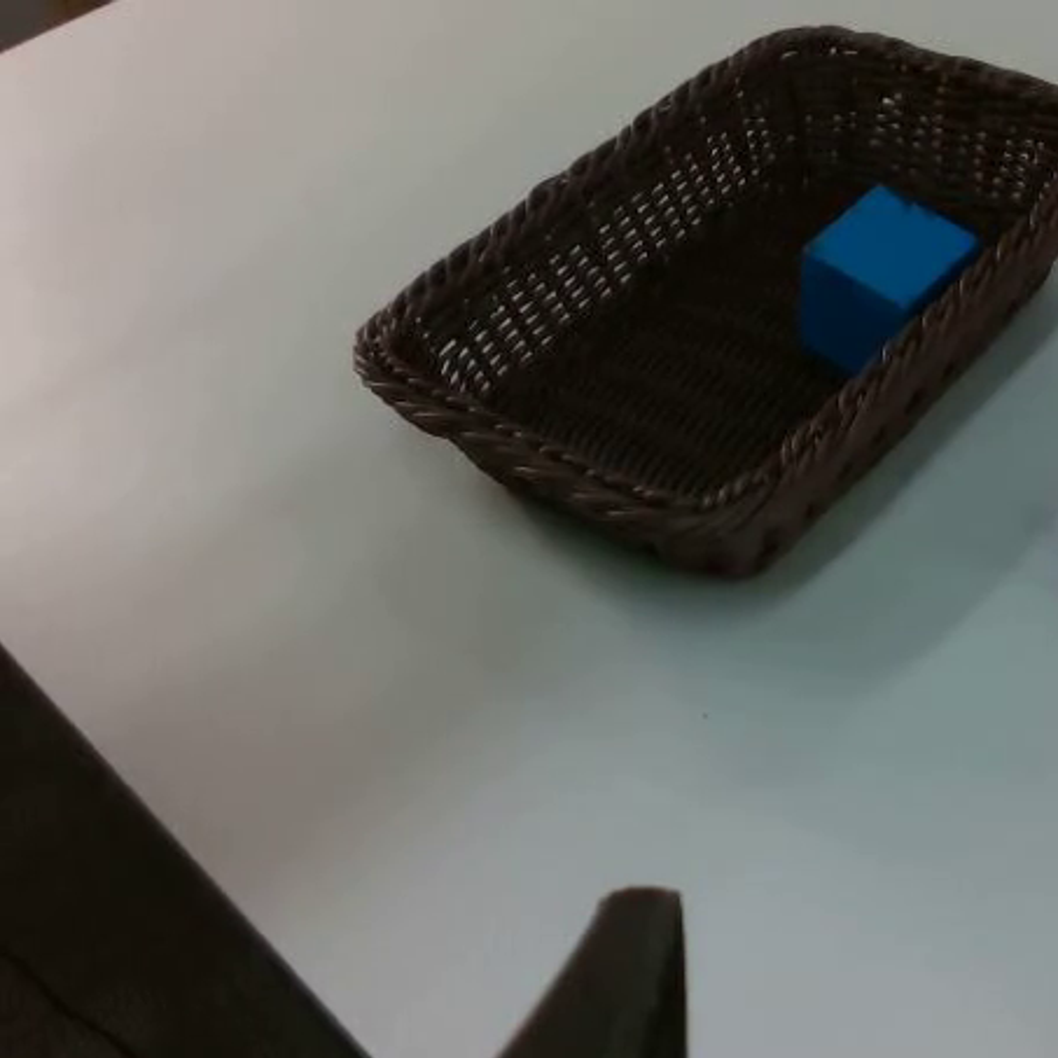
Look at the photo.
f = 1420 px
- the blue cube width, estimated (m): 0.072
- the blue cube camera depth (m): 0.535
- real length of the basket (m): 0.277
